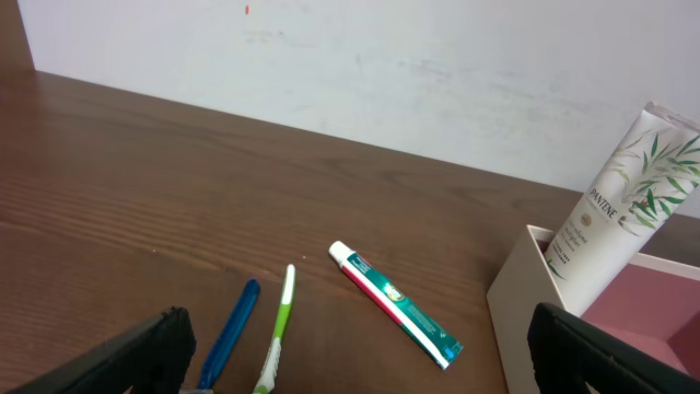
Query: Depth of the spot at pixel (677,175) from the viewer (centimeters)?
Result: 21.2 centimeters
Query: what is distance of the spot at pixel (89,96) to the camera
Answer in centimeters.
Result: 54.9 centimeters
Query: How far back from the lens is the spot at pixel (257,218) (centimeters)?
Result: 38.8 centimeters
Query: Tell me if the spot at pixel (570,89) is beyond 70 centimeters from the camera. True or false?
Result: False
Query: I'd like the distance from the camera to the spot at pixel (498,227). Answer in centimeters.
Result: 47.6 centimeters
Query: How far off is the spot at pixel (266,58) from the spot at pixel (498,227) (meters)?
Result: 0.426 meters
